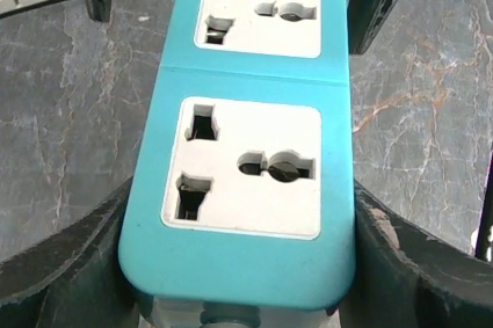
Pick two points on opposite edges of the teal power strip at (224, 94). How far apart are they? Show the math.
True span: about 4.7 cm
Edge pixels: (155, 88), (349, 107)
Apparent span = sqrt((349 - 155)^2 + (107 - 88)^2) = 195 px
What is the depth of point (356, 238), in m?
0.11
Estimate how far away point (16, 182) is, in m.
0.25
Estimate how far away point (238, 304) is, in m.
0.10
